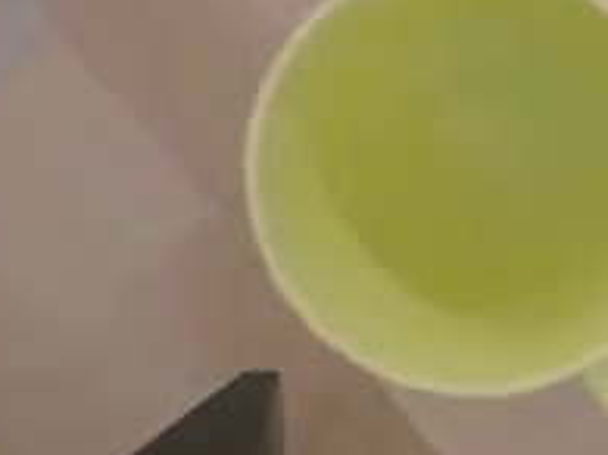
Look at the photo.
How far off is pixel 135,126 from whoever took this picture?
Roughly 311 mm.
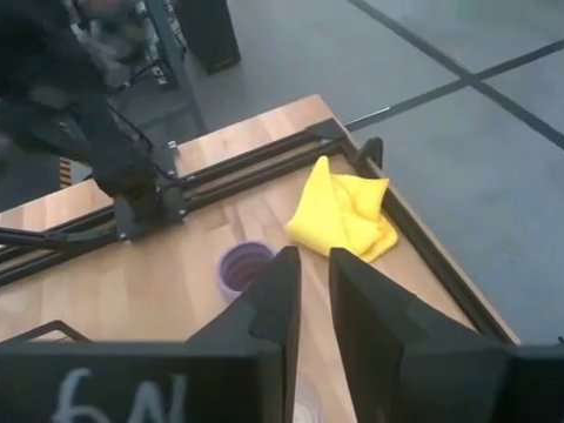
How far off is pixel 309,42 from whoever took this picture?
Roughly 2825 mm.
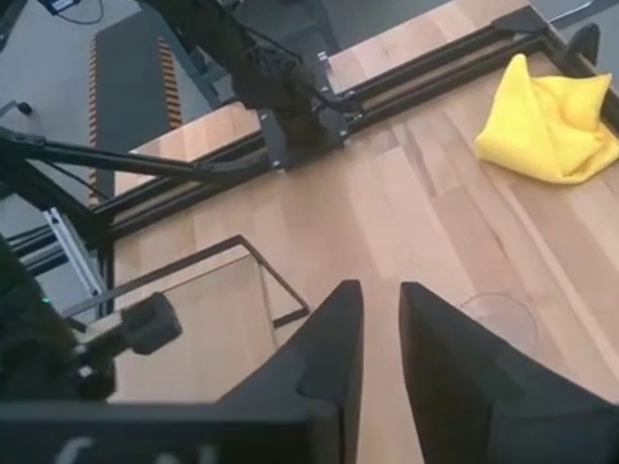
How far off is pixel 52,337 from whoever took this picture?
Roughly 302 mm.
